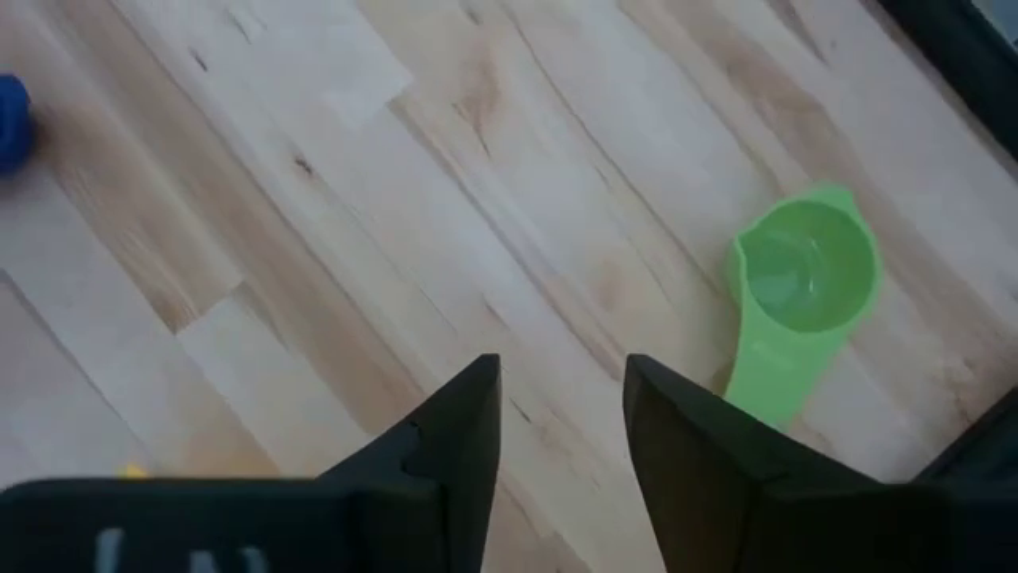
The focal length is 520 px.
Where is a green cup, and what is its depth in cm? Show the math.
Location: (804, 257)
Edge pixels: (728, 382), (852, 202)
Span in the image = √((852 - 728)² + (382 - 202)²) = 219 px
True span ≈ 10.1 cm
Distance from the camera = focal length · true span / span in the image = 520 · 10.1 / 219 = 24.0 cm
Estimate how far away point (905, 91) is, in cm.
27.7
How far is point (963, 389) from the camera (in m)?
0.266
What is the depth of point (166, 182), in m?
0.258
